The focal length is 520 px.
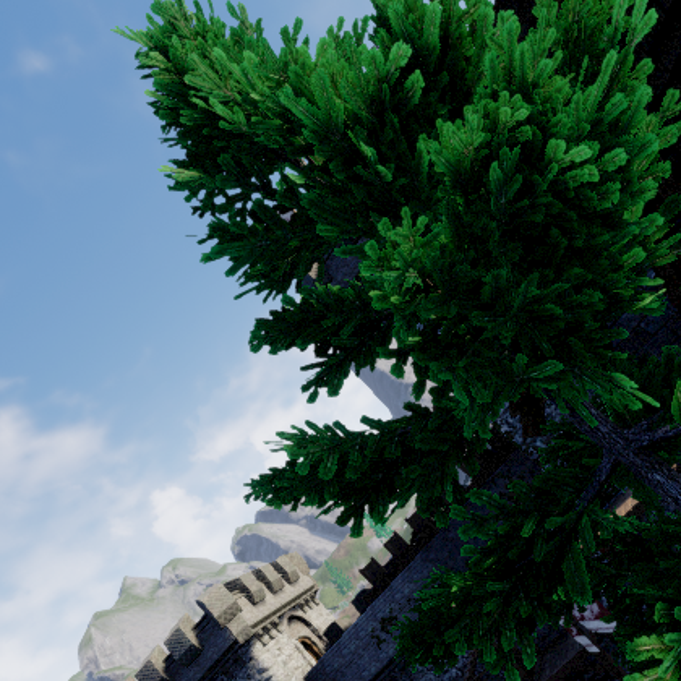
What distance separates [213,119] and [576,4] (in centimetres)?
238

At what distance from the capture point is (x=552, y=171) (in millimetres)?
1553

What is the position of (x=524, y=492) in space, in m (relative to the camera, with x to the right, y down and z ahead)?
(1.02, 0.84, 2.70)

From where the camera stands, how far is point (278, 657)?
1054 inches

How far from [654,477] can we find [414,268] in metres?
1.90

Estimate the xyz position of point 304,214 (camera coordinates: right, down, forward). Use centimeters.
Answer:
(-20, -71, 315)

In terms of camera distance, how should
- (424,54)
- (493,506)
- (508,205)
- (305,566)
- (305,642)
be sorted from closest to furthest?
1. (508,205)
2. (424,54)
3. (493,506)
4. (305,642)
5. (305,566)

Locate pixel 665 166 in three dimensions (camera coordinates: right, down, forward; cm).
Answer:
(146, -77, 233)

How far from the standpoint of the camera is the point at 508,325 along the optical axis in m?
1.77

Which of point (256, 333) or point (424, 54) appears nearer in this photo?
point (424, 54)

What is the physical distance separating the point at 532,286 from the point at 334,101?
1.14m

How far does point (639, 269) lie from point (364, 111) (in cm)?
161

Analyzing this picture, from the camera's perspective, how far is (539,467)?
22419 millimetres

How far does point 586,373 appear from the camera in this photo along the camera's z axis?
6.25ft

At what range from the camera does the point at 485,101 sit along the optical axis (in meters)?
1.57

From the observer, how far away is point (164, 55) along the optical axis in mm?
4311

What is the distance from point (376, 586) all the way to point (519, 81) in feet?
92.7

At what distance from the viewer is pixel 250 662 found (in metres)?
26.1

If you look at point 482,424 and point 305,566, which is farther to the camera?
point 305,566

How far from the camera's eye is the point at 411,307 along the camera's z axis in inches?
61.6

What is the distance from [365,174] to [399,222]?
0.25m

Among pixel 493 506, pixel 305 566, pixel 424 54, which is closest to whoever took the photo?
pixel 424 54
